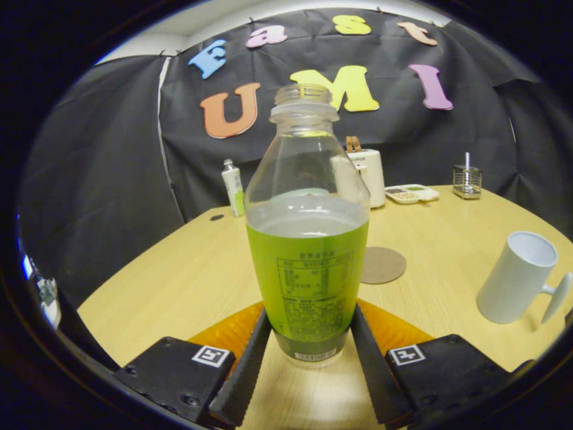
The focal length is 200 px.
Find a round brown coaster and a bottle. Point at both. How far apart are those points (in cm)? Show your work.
Round brown coaster: pixel (384, 260), depth ≈ 27.9 cm
Bottle: pixel (308, 194), depth ≈ 8.2 cm
Difference in the image plane ≈ 13.4 cm
Depth difference = 27.9 - 8.2 = 19.7 cm
Distance = √(difference in the image plane² + depth difference²) = √(13.4² + 19.7²) = 23.8 cm
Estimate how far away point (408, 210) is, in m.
0.463
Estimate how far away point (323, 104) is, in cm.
8.1
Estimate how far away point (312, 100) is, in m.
0.079
